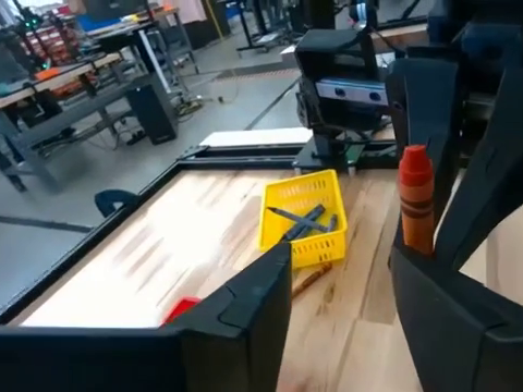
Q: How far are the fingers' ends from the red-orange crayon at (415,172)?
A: 0.037 m.
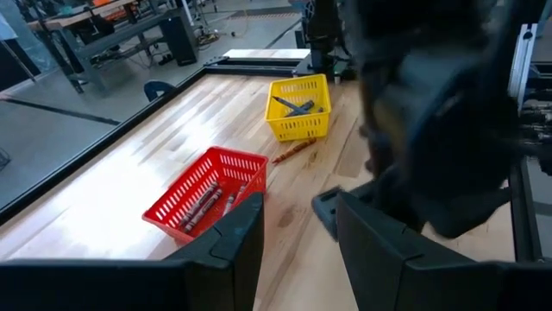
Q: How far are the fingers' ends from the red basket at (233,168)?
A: 0.345 m.
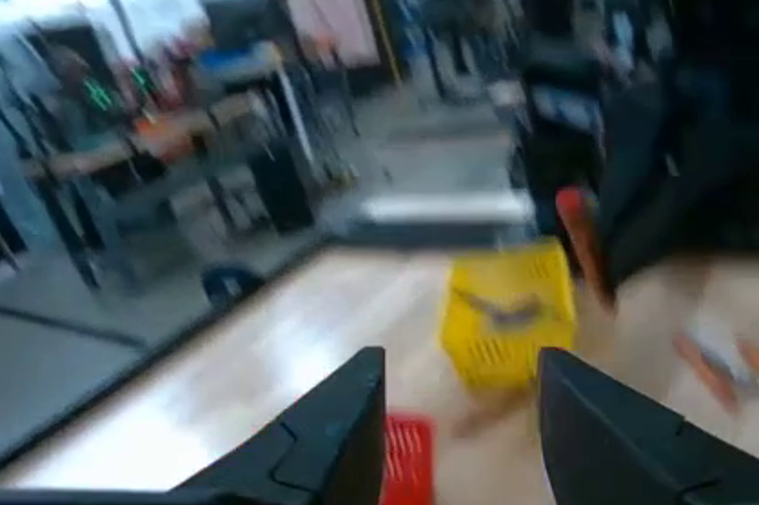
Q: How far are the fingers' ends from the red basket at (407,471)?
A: 0.276 m.
